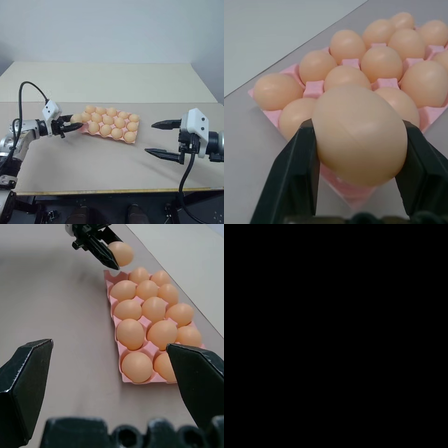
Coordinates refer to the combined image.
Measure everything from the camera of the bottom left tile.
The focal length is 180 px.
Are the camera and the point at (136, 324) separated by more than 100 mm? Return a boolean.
True
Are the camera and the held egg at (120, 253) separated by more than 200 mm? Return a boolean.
True
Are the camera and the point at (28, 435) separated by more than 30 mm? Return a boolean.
True
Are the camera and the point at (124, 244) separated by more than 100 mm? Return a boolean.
True
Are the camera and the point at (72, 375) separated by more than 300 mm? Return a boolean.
False
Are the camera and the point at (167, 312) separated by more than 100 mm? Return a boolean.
True
